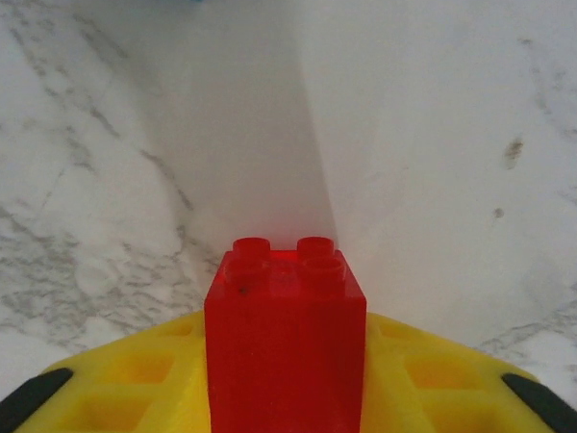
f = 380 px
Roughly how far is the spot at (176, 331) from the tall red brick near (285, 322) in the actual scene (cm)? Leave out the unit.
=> 2.5
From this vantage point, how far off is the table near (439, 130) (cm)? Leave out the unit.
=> 9.7
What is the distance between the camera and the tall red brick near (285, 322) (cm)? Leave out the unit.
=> 7.3
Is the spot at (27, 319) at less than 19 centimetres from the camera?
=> Yes
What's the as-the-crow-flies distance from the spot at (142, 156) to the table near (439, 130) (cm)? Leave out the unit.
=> 7.7
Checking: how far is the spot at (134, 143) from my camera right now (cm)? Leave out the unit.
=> 9.5
